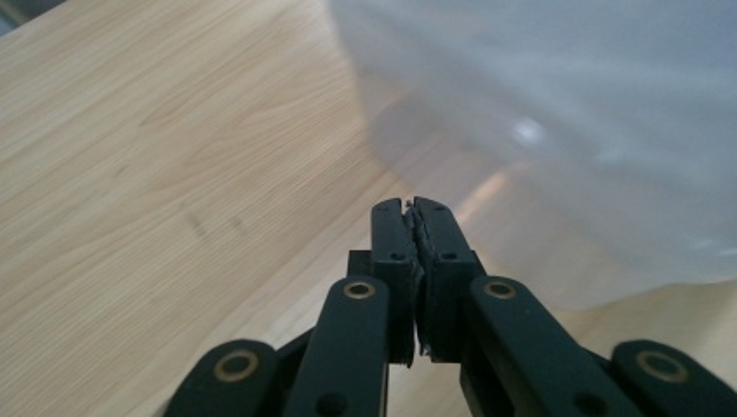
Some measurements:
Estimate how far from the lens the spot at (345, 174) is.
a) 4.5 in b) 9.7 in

b

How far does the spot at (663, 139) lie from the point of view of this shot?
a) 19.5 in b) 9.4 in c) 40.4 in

b

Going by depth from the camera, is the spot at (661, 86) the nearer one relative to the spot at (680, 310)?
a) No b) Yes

a

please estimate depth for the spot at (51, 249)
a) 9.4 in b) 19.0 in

a

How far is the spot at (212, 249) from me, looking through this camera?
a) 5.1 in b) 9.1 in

b

